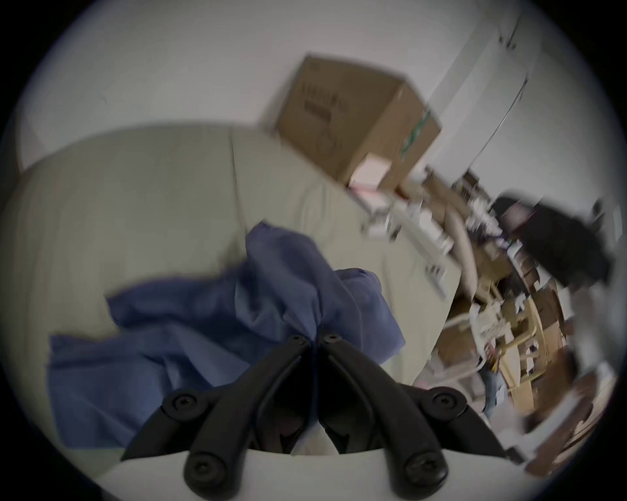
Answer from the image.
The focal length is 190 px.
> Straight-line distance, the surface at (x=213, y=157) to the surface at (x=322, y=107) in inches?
Close to 19.7 inches.
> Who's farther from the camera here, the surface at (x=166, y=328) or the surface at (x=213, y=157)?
The surface at (x=213, y=157).
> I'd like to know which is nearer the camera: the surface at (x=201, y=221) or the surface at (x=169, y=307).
Closer: the surface at (x=169, y=307)
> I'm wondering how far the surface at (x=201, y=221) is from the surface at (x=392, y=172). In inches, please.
roughly 32.7 inches
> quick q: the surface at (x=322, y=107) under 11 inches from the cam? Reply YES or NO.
NO.
